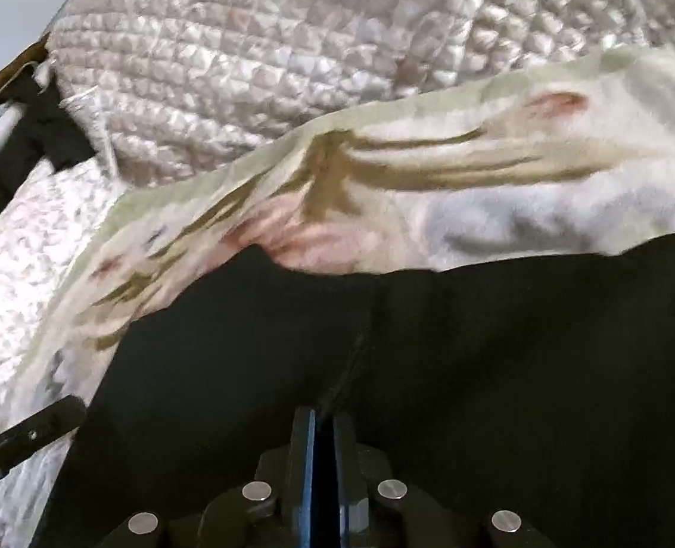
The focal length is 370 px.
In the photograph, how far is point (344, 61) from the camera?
0.381m

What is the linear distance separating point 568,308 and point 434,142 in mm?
191

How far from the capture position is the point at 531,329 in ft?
0.371

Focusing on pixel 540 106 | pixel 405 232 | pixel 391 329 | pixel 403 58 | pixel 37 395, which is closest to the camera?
pixel 391 329

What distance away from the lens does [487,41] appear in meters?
0.326

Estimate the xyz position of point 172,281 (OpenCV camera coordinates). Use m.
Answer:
(-0.144, 0.003, 0.300)

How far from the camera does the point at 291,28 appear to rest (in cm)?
37.4

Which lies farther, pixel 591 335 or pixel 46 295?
pixel 46 295

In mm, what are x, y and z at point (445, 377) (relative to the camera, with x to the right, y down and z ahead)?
(37, 34, 117)

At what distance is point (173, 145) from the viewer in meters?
0.490

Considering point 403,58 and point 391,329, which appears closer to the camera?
point 391,329

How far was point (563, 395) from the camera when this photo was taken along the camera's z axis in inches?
3.68

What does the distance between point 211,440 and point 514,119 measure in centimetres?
28.8

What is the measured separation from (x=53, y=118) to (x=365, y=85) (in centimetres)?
53.9

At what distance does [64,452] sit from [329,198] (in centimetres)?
28.2

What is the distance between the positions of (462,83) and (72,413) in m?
0.465

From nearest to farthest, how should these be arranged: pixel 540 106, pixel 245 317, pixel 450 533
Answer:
1. pixel 450 533
2. pixel 245 317
3. pixel 540 106

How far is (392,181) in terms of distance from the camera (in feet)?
0.814

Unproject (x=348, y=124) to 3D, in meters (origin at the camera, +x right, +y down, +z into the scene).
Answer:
(0.012, -0.150, 0.345)

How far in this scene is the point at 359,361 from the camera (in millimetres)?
135

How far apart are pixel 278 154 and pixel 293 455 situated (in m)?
0.355

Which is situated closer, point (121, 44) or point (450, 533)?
point (450, 533)

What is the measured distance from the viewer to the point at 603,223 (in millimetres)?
142
